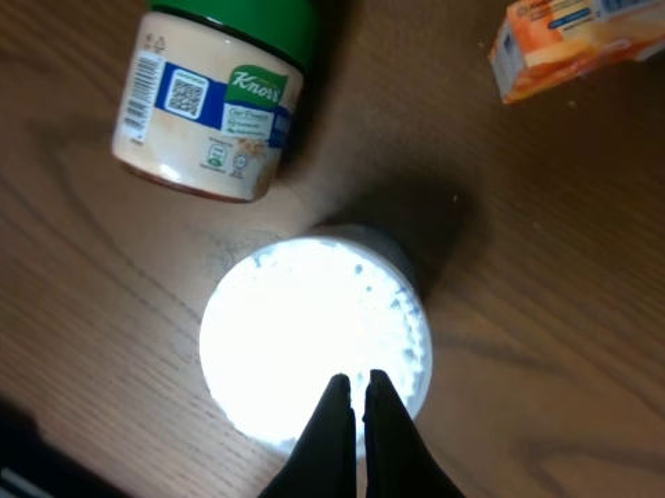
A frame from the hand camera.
Query: How far is the white round tub seen at (315, 339) from the small orange packet seen at (606, 43)? Measure in mm. Tell me briefly.
Result: Just about 142mm.
Query: What distance separates the green-lidded Knorr jar seen at (211, 104) from the point at (581, 451)? Measure in mm. Tell me briefly.
Result: 241mm or so.
Query: I'd like the distance from the camera to the white round tub seen at (315, 339). Measure in mm. Answer in a sentence.
Result: The camera is 137mm from the white round tub seen at (315, 339).
Query: Are the camera and the point at (270, 39) separated by more than 70mm? Yes or no?
Result: yes
Query: the depth at the green-lidded Knorr jar seen at (211, 104)? Measure in mm. Answer in a sentence.
Result: It's about 164mm away.
Query: What depth does the camera see the small orange packet seen at (606, 43) at? Measure in mm. Tell me briefly.
Result: Roughly 151mm from the viewpoint.
